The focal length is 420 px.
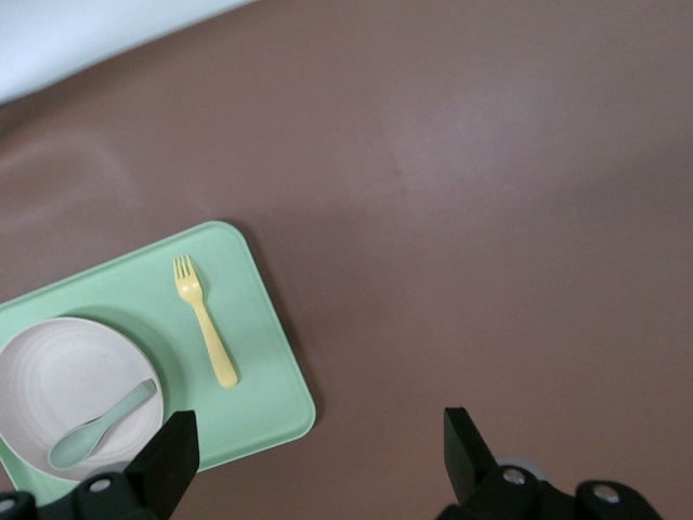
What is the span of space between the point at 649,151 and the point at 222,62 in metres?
0.451

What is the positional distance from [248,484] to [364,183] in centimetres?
38.4

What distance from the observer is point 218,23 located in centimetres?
42.3

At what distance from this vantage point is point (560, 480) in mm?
492

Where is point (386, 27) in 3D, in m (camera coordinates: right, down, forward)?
(0.037, -0.236, 0.419)

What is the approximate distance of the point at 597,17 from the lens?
411 millimetres

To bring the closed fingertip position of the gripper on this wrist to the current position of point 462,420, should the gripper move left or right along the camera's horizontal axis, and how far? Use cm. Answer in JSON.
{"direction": "right", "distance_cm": 4.7}

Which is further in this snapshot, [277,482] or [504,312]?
[277,482]

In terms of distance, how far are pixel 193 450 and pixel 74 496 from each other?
49mm

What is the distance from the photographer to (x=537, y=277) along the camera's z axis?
45.4cm

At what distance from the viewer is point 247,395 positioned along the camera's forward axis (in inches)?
19.05

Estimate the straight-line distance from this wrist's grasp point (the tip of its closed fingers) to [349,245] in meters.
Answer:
0.302

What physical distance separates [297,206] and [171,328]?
0.201 m

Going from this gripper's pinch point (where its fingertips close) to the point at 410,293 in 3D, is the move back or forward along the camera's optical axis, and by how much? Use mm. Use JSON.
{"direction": "forward", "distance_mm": 298}

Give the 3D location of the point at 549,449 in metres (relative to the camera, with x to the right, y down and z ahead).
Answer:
(0.234, 0.219, 0.486)

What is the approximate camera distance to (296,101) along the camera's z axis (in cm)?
43.3

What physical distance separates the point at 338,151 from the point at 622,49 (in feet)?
0.989

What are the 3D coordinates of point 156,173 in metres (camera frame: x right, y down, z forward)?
(-0.207, -0.095, 0.449)

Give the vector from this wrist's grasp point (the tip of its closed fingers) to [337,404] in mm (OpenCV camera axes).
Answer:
(-3, 106, 321)

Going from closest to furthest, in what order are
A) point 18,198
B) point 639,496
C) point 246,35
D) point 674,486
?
1. point 639,496
2. point 246,35
3. point 18,198
4. point 674,486

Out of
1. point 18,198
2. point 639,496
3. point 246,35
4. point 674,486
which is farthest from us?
point 674,486

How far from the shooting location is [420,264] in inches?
17.96

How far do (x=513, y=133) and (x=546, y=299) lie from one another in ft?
0.597

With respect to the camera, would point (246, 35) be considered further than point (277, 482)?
No

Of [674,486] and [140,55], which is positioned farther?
[674,486]

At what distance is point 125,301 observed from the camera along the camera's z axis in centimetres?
47.1

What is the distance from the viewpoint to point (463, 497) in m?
0.117
